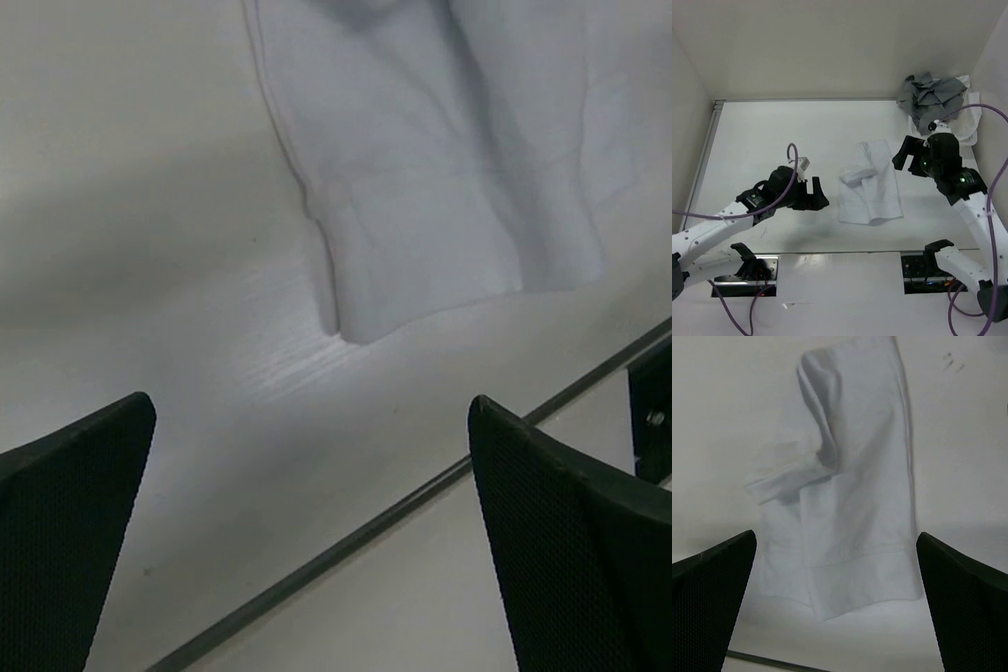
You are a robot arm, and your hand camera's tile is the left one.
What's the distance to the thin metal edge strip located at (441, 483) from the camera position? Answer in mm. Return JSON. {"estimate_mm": 321}
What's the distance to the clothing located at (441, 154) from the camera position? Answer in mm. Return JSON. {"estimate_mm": 282}
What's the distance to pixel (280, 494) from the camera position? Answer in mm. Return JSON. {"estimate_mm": 267}
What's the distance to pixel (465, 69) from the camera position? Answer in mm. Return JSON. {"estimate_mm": 281}
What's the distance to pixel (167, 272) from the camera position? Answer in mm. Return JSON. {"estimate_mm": 221}
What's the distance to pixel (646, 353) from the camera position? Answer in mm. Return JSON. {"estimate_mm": 406}
